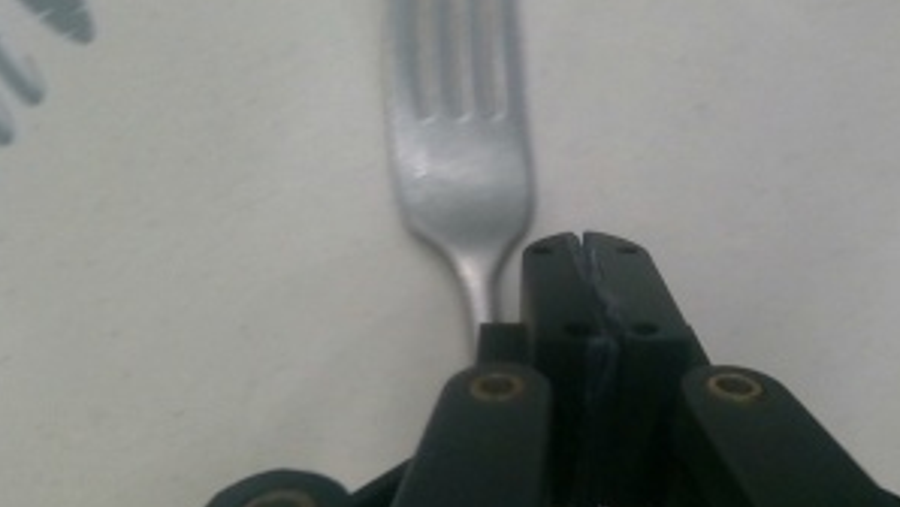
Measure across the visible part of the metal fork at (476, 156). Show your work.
True size ≈ 2.3 cm
Endpoints: (392, 165), (527, 152)
Apparent size = √((527 - 392)² + (165 - 152)²) = 136 px
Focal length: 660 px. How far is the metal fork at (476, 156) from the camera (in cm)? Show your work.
Depth = focal length × true size / apparent size = 660 × 2.3 / 136 = 11.2 cm
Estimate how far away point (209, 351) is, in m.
0.104
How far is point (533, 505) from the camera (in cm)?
6.1
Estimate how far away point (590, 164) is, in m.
0.116
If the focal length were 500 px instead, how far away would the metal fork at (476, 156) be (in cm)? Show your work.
Depth = focal length × true size / apparent size = 500 × 2.3 / 136 = 8.5 cm
